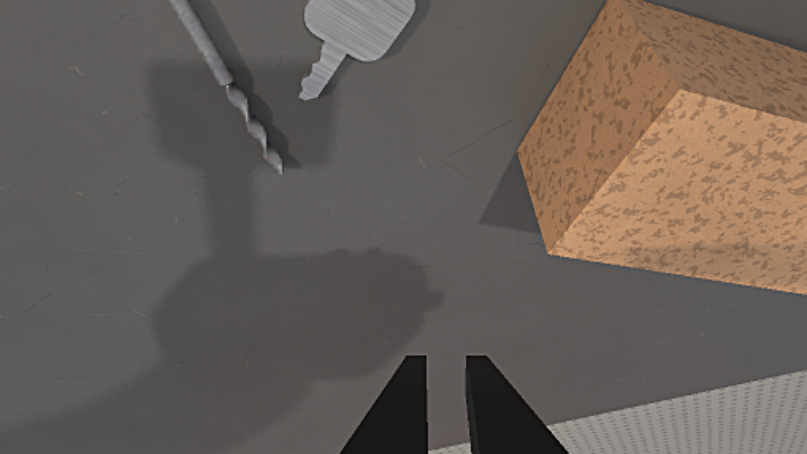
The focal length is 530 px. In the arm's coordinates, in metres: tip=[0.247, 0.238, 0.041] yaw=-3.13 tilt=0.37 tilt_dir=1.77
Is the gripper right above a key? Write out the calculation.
Key: pixel (354, 15)
Spot straight below the gripper: (414, 106)
Error right in the image ≈ -0.015 m
Error up in the image ≈ 0.031 m
Image right, in the arm's axes = (cos(yaw), sin(yaw)) = (cos(-3.13), sin(-3.13)) = (-1.000, -0.012)
Image up, in the arm's axes = (-sin(yaw), cos(yaw)) = (0.012, -1.000)
Move = error right × image right + error up × image up = -0.015 × (-1.000, -0.012) + 0.031 × (0.012, -1.000) = (0.015, -0.031) m
Goal = tip + move = (0.247, 0.238) + (0.015, -0.031) = (0.262, 0.207) m
Length of the move = √(0.015² + (-0.031)²) = 0.034 m
Lined up (within 0.02 m)? 0.034 ≥ 0.02, so no
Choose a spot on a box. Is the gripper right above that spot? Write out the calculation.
Box: pixel (720, 156)
Spot straight below the gripper: (414, 106)
Error right in the image ≈ 0.068 m
Error up in the image ≈ 0.014 m (as if seen from straight overhead; perspective puts the point's pixel below the landing spot)
Image right, in the arm's axes = (cos(yaw), sin(yaw)) = (cos(-3.13), sin(-3.13)) = (-1.000, -0.012)
Image up, in the arm's axes = (-sin(yaw), cos(yaw)) = (0.012, -1.000)
Move = error right × image right + error up × image up = 0.068 × (-1.000, -0.012) + 0.014 × (0.012, -1.000) = (-0.068, -0.015) m
Goal = tip + move = (0.247, 0.238) + (-0.068, -0.015) = (0.179, 0.223) m
Length of the move = √((-0.068)² + (-0.015)²) = 0.070 m
Lined up (within 0.02 m)? 0.070 ≥ 0.02, so no
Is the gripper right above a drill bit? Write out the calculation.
Drill bit: pixel (218, 65)
Spot straight below the gripper: (414, 106)
Error right in the image ≈ -0.053 m
Error up in the image ≈ 0.020 m
Image right, in the arm's axes = (cos(yaw), sin(yaw)) = (cos(-3.13), sin(-3.13)) = (-1.000, -0.012)
Image up, in the arm's axes = (-sin(yaw), cos(yaw)) = (0.012, -1.000)
Move = error right × image right + error up × image up = -0.053 × (-1.000, -0.012) + 0.020 × (0.012, -1.000) = (0.053, -0.019) m
Goal = tip + move = (0.247, 0.238) + (0.053, -0.019) = (0.300, 0.219) m
Length of the move = √(0.053² + (-0.019)²) = 0.056 m
Lined up (within 0.02 m)? 0.056 ≥ 0.02, so no
